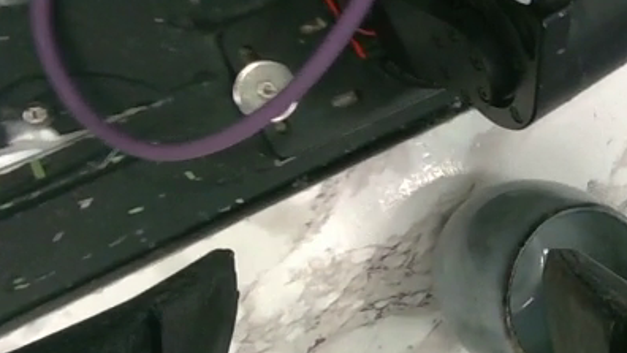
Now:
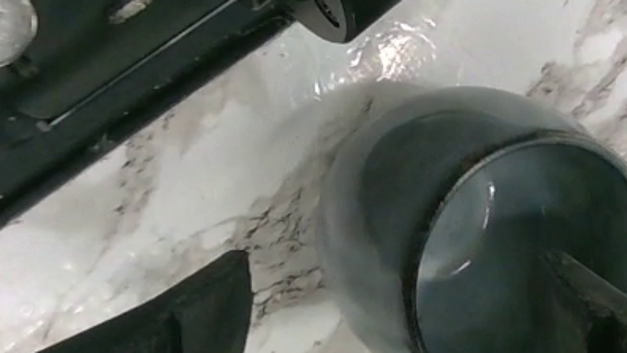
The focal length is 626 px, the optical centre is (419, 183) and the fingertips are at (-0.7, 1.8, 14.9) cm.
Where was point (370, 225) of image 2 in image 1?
[485, 244]
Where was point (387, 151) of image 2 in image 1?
[493, 207]
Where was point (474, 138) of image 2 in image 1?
[550, 203]
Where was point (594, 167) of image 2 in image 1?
[621, 232]
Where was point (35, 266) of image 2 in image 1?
[250, 251]
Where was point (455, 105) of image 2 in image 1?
[536, 187]
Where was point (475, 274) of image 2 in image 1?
[538, 307]
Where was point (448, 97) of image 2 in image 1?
[531, 183]
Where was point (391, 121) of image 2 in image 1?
[493, 193]
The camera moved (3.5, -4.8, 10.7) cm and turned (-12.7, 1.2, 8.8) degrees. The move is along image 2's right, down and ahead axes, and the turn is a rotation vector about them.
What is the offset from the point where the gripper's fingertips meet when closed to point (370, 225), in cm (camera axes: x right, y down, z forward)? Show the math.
In image 1: (485, 244)
Lens distortion: small
Corrected for the turn = (485, 244) rotated by (12.7, -1.2, -8.8) degrees = (470, 95)
Disparity in y = 95 - 225 = -130 px
Pixels from centre = 95 - 183 = -88 px
Depth = (focal length · move down - pixels from centre · move ahead) / disparity = (626 · (-4.8) - (-88) · 10.7) / (-130) = (-3004.8 - (-941.6)) / (-130) = -2063.2 / (-130) = 15.9 cm
Right of the camera = (x - centre x) · depth / focal length = (370 - 419) · 15.9 / 626 = -1.2 cm
Down from the camera = (y - centre y) · depth / focal length = (225 - 183) · 15.9 / 626 = 1.1 cm
From the fingertips = (right, down, depth) - fingertips = (-1.2, 1.1, 15.9) - (-0.7, 1.8, 14.9) = (-0.5, -0.7, 1.0) cm
Would closing now pinch that exact spot? maybe
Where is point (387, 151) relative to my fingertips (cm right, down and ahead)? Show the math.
In image 1: (493, 207)
Lens distortion: small
Corrected for the turn = (493, 207) rotated by (12.7, -1.2, -8.8) degrees = (473, 57)
Disparity in y = 57 - 151 = -94 px
Pixels from centre = 57 - 183 = -126 px
Depth = (focal length · move down - pixels from centre · move ahead) / disparity = (626 · (-4.8) - (-126) · 10.7) / (-94) = (-3004.8 - (-1348.2)) / (-94) = -1656.6 / (-94) = 17.6 cm
Right of the camera = (x - centre x) · depth / focal length = (387 - 419) · 17.6 / 626 = -0.9 cm
Down from the camera = (y - centre y) · depth / focal length = (151 - 183) · 17.6 / 626 = -0.9 cm
From the fingertips = (right, down, depth) - fingertips = (-0.9, -0.9, 17.6) - (-0.7, 1.8, 14.9) = (-0.2, -2.7, 2.7) cm
Would closing now pinch that exact spot? no
